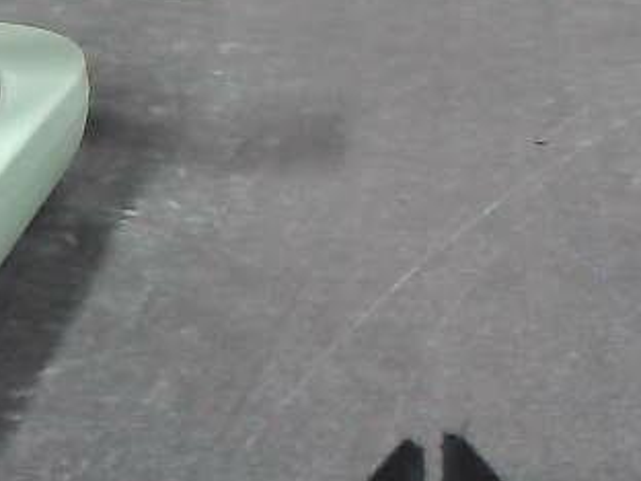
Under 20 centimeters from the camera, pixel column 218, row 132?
no
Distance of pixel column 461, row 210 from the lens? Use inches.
15.4 inches.
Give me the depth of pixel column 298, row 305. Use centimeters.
Around 33.6 centimeters.
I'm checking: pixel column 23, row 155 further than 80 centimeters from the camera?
no
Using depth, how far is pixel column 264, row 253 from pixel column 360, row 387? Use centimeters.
My estimate is 8.3 centimeters.
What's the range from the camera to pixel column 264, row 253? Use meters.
Approximately 0.363 meters.
